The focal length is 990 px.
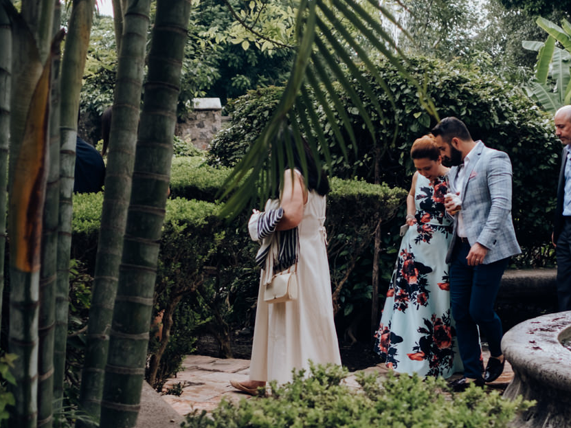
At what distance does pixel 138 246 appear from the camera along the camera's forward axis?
257 centimetres

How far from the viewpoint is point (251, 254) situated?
775 centimetres

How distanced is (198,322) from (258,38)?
515 inches

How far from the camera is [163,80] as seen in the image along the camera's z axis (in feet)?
8.36

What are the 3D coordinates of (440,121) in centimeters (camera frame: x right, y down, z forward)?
(109, -65, 695)

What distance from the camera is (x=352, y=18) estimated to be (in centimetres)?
219

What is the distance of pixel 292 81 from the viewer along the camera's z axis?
2.08 metres

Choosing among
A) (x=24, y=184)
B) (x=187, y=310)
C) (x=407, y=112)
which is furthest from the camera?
(x=407, y=112)

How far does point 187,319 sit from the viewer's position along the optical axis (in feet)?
22.2

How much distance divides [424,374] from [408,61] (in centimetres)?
473

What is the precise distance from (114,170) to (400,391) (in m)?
0.99

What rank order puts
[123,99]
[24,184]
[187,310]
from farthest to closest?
[187,310]
[123,99]
[24,184]

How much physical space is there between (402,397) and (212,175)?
6.64 metres

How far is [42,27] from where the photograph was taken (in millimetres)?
2232

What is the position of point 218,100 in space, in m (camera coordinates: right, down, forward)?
(-1.89, -3.28, 29.64)

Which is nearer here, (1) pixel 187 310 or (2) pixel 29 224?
(2) pixel 29 224

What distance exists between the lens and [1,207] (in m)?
2.38

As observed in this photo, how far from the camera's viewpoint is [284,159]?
2745mm

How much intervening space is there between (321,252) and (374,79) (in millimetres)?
4533

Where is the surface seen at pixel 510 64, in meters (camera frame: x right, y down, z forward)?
(7.20, -4.82, 31.50)

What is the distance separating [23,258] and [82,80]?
49 cm

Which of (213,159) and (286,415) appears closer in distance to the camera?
(286,415)

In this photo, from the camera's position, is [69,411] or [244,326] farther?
[244,326]
